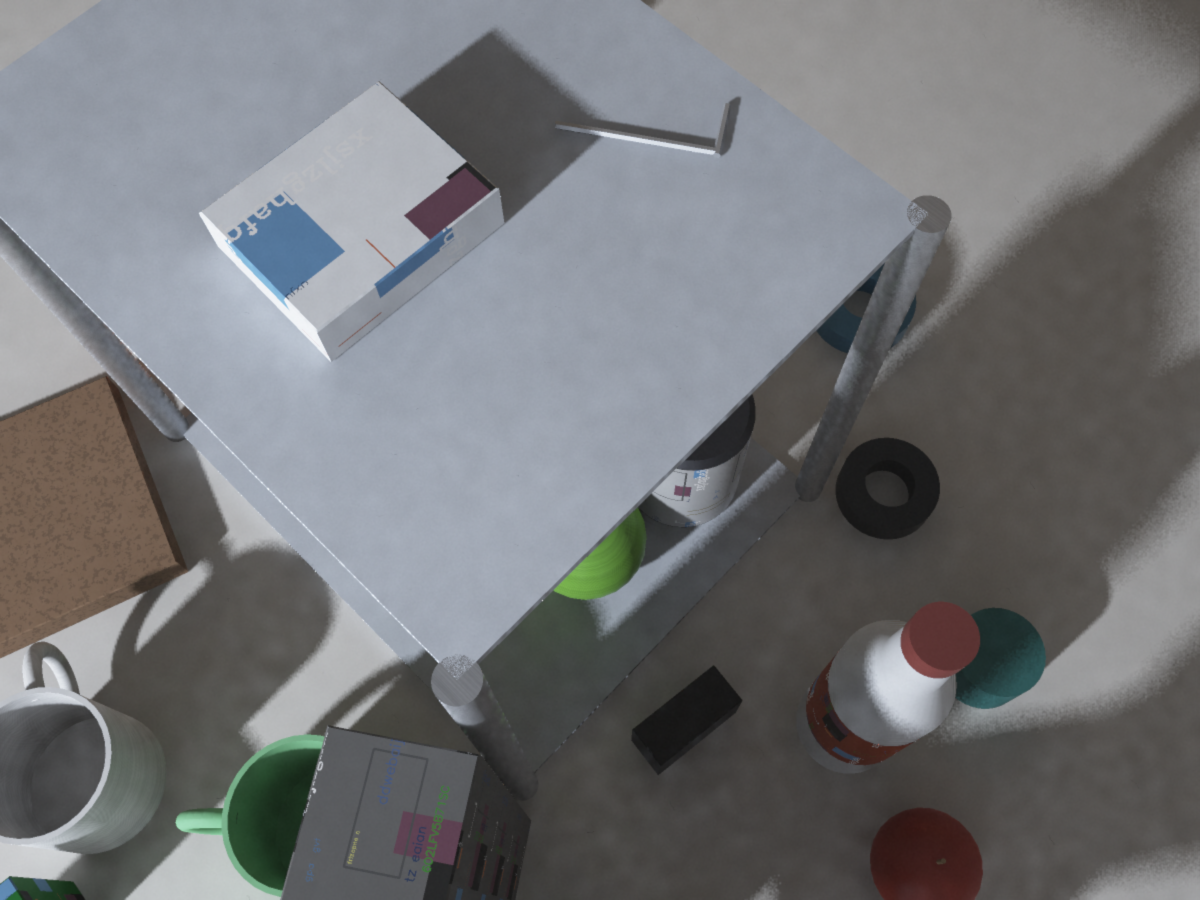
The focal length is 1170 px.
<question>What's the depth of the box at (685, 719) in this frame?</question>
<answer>About 672 millimeters</answer>
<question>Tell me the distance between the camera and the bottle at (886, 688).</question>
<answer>About 550 millimeters</answer>
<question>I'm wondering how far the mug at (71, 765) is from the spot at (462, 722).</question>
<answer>About 392 millimeters</answer>
